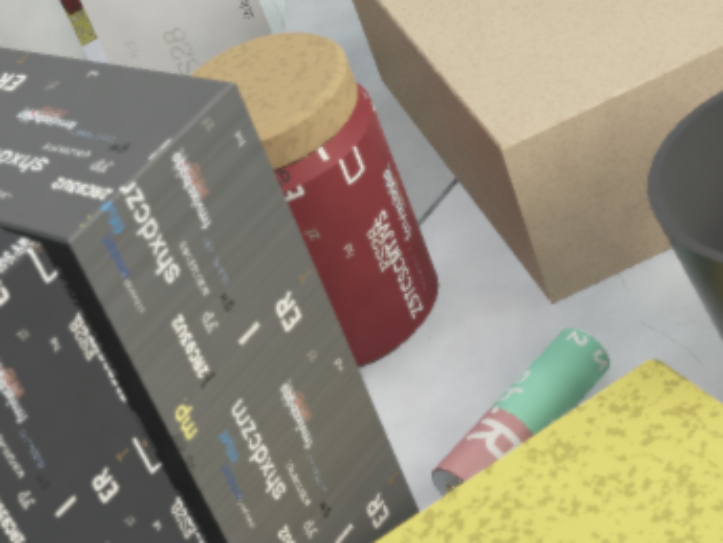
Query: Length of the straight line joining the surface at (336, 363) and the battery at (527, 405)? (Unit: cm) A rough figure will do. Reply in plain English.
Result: The real-world distance between the surface at (336, 363) and the battery at (527, 405) is approximately 8 cm.
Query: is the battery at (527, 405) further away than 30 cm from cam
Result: yes
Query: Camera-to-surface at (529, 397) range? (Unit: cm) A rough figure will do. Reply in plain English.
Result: The surface at (529, 397) appears at a camera distance of 52 cm.
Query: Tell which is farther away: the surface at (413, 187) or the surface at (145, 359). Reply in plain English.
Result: Of the pair the surface at (413, 187) and the surface at (145, 359), the one farther out is the surface at (413, 187).
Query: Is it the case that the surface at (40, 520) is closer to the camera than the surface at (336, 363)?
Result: yes
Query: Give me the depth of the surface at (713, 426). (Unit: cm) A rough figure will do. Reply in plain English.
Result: By my estimate, the surface at (713, 426) is 47 cm from the camera.
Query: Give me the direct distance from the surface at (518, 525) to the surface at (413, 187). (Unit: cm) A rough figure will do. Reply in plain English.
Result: The distance from the surface at (518, 525) to the surface at (413, 187) is 21 cm.
